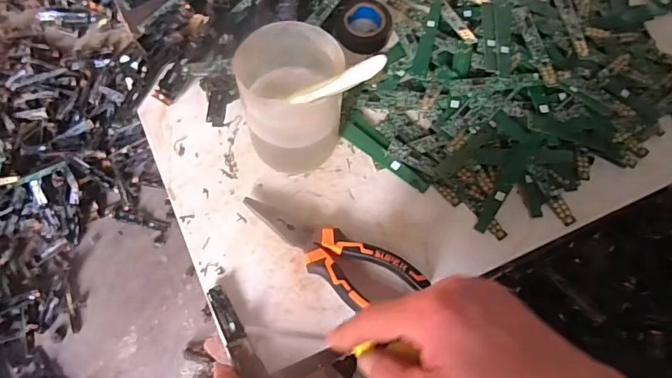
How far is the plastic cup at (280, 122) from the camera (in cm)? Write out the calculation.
Opposite edges: (289, 20), (289, 175)
Physical span ≈ 11.9 cm
Span in pixels = 175 − 20 = 155 px
Focal length ≈ 470 px
Distance = focal length × physical span / span in pixels = 470 × 11.9 / 155 = 36.1 cm
